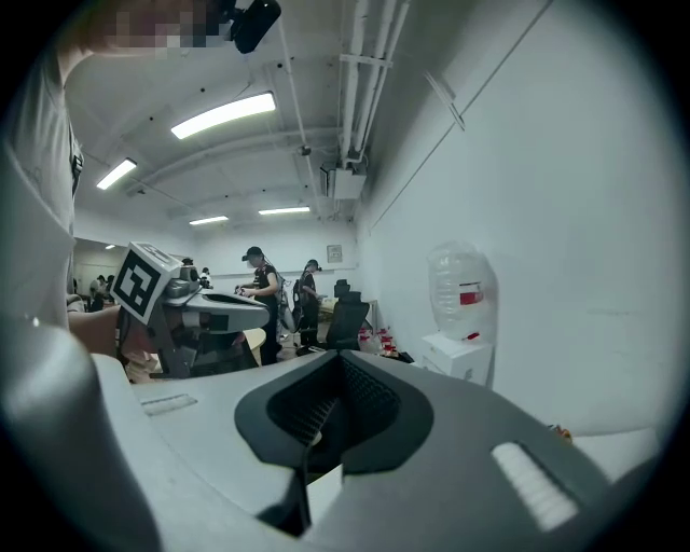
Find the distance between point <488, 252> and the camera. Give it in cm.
It's roughly 67 cm from the lens.
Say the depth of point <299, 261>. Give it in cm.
It's roughly 474 cm from the lens.
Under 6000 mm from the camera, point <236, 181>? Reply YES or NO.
YES
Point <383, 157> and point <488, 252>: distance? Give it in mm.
The distance is about 2042 mm.
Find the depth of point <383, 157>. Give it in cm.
I'd say 201 cm.
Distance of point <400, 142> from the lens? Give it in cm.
That's 145 cm.
